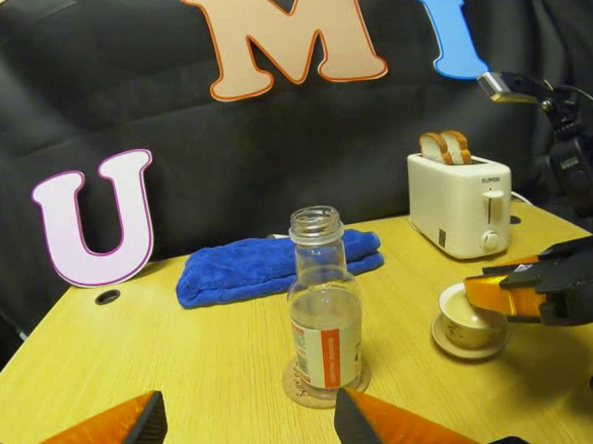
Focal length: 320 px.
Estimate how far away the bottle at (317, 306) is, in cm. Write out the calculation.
Physical size ≈ 5.6 cm
Edge pixels: (289, 306), (362, 308)
Size in the image = √((362 - 289)² + (308 - 306)²) = 73 px
Distance = focal length × physical size / size in the image = 320 × 5.6 / 73 = 24.5 cm
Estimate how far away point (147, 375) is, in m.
0.359
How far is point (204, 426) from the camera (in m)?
0.273
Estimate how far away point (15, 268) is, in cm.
66.9
